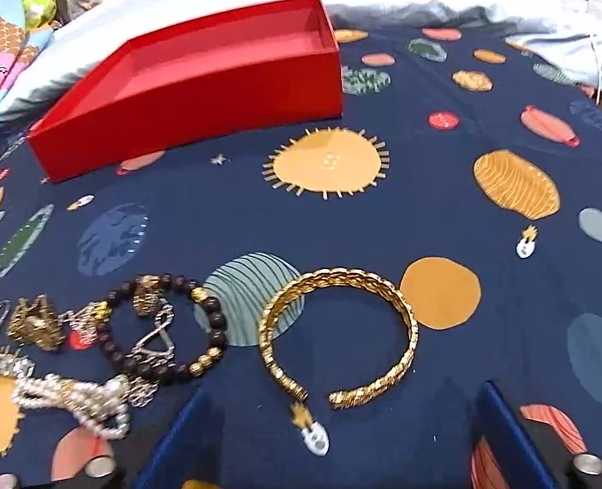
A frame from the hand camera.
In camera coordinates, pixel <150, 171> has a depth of 24 cm.
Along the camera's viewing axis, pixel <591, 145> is 21 cm out.
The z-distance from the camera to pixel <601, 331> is 12 cm.
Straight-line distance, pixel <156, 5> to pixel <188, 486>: 79 cm.
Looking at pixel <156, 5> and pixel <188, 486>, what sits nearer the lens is pixel <188, 486>.
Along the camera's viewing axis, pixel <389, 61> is 32 cm out.
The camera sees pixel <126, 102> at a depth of 23 cm.
